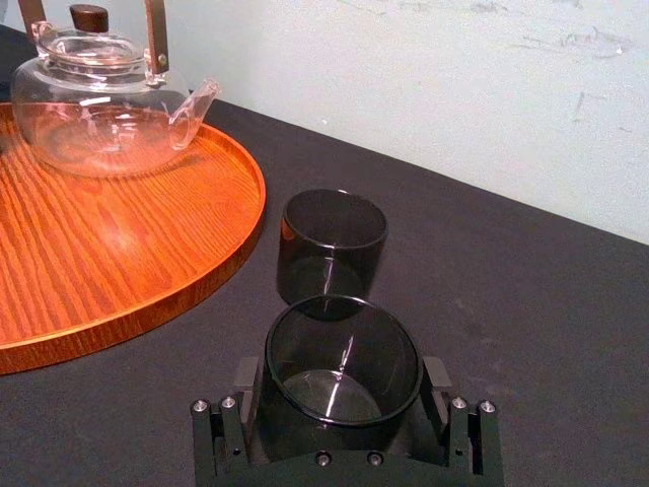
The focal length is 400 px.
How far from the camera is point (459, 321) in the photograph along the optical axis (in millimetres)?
267

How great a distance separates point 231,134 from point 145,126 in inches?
5.65

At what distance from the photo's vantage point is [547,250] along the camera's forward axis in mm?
353

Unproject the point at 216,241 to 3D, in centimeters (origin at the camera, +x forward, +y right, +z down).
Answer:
(29.1, -8.0, -0.6)

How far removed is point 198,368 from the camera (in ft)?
0.692

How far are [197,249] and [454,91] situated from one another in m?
0.308

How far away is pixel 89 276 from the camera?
0.811 feet

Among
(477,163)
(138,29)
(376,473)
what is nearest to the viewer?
(376,473)

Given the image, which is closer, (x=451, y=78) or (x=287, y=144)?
(x=451, y=78)

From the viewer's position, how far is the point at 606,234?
0.391 metres

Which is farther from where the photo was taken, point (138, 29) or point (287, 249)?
point (138, 29)

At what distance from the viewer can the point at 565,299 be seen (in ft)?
0.988

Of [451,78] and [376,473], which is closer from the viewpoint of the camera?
[376,473]

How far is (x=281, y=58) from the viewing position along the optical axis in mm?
483

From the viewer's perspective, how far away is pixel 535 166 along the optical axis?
0.413m

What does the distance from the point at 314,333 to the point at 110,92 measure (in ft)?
0.835

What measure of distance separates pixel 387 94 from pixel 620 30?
0.212 meters

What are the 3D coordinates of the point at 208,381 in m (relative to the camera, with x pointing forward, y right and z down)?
(0.206, -0.061, 0.068)

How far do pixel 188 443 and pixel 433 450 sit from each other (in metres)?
0.116

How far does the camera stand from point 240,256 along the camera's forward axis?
27.5 centimetres

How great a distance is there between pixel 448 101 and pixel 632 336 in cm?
27.4

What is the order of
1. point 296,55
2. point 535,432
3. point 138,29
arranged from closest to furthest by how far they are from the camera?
point 535,432 < point 296,55 < point 138,29

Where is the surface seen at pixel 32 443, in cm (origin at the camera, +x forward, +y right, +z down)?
(17.1, -12.7, 8.4)
